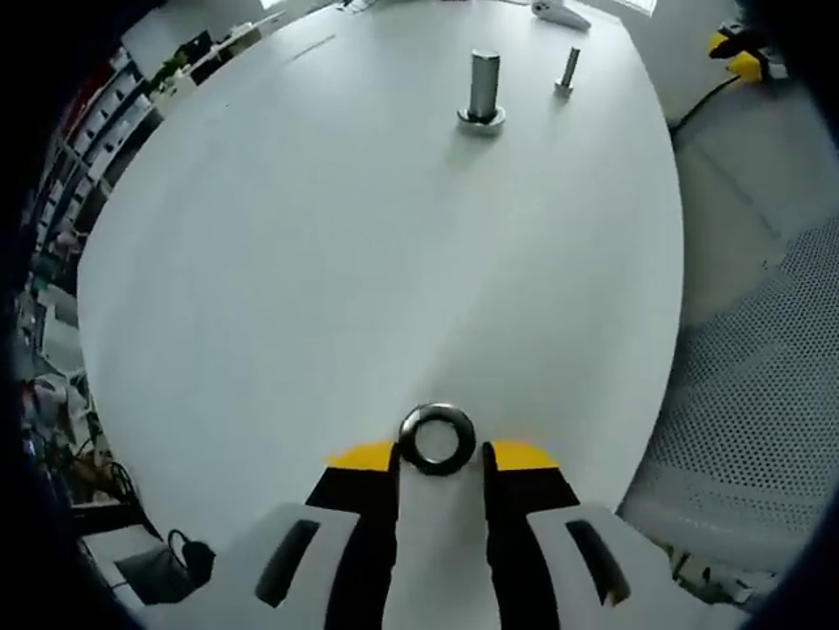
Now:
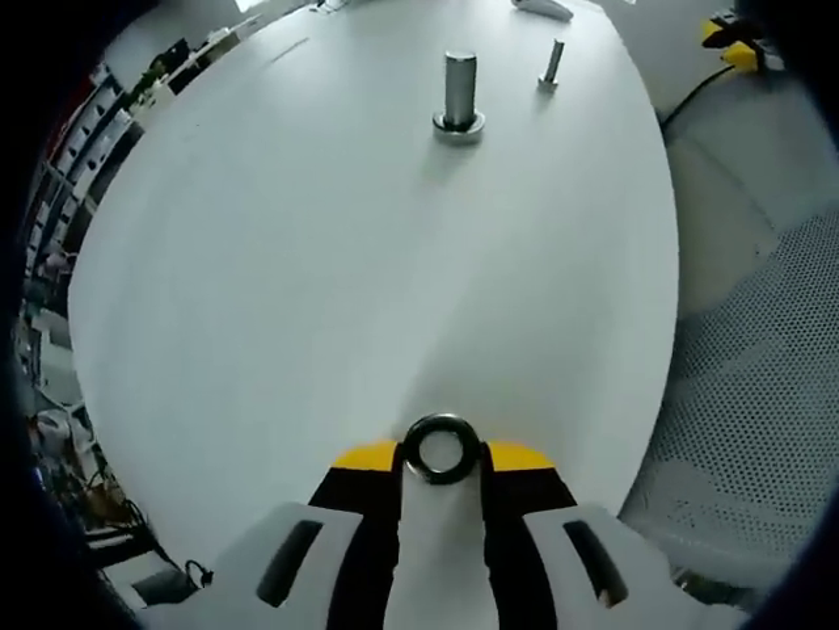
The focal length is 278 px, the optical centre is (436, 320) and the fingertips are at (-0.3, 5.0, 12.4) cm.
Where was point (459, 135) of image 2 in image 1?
[481, 126]
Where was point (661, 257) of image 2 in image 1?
[667, 257]
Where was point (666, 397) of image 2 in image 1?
[666, 403]
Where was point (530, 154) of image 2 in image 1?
[546, 150]
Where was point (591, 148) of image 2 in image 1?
[604, 149]
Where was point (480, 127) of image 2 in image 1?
[501, 121]
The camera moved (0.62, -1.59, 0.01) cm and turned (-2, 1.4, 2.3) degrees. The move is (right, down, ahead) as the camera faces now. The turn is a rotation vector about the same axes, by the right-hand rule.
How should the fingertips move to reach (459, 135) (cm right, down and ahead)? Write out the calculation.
Match in image 1: (481, 126)
Lens distortion: too large to triangulate
Depth by eye ≈ 15.5 cm
Right of the camera ≈ 1.5 cm
Down from the camera ≈ -12.2 cm
Offset = (right, down, depth) − fingertips = (1.5, -12.2, 15.5) − (-0.3, 5.0, 12.4) = (1.8, -17.2, 3.1) cm
Between the fingers? no
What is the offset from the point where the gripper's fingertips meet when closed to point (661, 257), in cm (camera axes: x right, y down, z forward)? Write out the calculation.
Match in image 1: (667, 257)
Lens distortion: too large to triangulate
Depth by eye ≈ 14.6 cm
Right of the camera ≈ 16.0 cm
Down from the camera ≈ -4.4 cm
Offset = (right, down, depth) − fingertips = (16.0, -4.4, 14.6) − (-0.3, 5.0, 12.4) = (16.3, -9.4, 2.2) cm
Between the fingers? no
